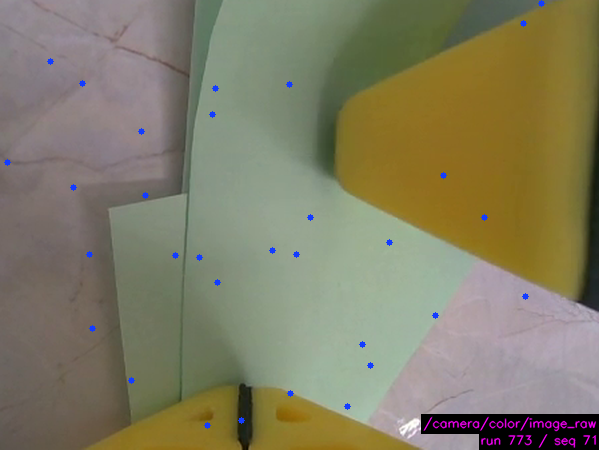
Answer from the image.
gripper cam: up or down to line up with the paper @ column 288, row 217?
To point right at the paper @ column 288, row 217, the image-frame shift for the gripper is up.
